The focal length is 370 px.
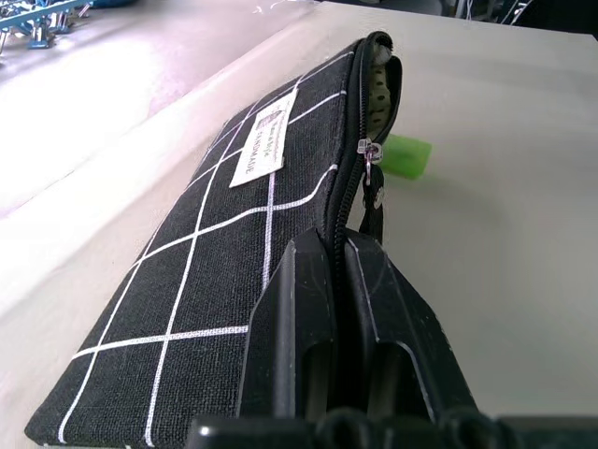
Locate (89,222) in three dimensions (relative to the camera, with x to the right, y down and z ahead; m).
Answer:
(-0.122, -0.002, 0.214)

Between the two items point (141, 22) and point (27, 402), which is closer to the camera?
point (27, 402)

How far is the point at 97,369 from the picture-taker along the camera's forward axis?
124 mm

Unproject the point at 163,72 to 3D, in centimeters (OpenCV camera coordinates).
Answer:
(-13.6, -15.3, 36.7)

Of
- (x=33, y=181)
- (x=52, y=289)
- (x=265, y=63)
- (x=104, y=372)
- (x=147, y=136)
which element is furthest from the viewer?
(x=265, y=63)

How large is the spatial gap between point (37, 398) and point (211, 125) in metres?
0.21

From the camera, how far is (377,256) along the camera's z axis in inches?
3.02

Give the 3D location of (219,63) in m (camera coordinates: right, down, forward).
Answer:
(-0.083, -0.170, 0.383)

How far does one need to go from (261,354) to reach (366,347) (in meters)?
0.02

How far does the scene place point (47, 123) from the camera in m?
0.29

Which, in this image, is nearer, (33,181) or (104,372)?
(104,372)

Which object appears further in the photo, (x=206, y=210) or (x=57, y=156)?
(x=57, y=156)

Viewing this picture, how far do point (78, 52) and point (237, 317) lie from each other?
429 millimetres

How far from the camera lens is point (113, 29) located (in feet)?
1.49

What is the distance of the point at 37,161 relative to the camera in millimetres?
255

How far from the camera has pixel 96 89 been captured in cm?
33.9

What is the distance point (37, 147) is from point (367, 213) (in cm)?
26.3

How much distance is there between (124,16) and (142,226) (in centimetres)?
42.2

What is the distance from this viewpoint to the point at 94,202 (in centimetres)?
22.6

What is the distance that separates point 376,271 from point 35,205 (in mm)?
233

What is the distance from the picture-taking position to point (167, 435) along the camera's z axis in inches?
3.66

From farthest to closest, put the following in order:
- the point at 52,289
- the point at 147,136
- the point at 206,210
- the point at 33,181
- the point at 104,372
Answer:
1. the point at 147,136
2. the point at 33,181
3. the point at 52,289
4. the point at 206,210
5. the point at 104,372

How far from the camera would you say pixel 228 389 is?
0.09 meters
